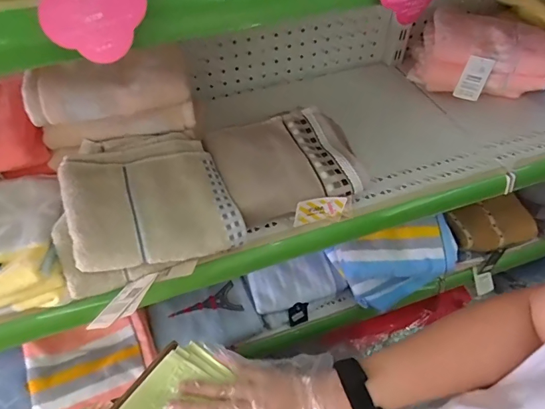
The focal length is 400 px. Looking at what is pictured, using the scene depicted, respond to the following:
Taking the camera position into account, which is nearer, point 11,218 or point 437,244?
point 11,218

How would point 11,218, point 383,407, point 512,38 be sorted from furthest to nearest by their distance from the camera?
point 512,38
point 11,218
point 383,407

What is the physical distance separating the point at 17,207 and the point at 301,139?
371mm

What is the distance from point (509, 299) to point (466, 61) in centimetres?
44.7

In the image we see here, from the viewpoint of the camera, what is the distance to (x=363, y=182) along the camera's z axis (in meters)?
0.521

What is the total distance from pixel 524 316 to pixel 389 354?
0.133 m

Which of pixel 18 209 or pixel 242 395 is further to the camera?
pixel 18 209

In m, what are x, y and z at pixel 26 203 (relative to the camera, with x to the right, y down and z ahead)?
(-0.301, -0.001, 0.485)

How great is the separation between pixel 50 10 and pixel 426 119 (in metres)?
0.793

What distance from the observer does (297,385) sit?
41.0cm

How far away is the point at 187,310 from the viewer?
0.737 m

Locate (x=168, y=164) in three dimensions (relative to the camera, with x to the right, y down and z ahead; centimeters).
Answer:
(-13.2, -5.0, 50.5)

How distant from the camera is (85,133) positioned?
513 mm

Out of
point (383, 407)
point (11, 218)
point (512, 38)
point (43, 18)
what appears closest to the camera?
point (43, 18)

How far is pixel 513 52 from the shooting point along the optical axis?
65.3cm

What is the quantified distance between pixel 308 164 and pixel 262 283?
1.064 ft

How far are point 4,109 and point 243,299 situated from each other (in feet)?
1.599

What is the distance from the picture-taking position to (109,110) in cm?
49.9

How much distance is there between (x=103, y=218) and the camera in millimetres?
432

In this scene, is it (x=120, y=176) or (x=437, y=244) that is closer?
(x=120, y=176)

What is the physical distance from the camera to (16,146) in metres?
0.488

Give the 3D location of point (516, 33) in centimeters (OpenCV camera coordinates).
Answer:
(41.7, -29.2, 68.0)

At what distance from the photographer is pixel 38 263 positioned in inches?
16.43
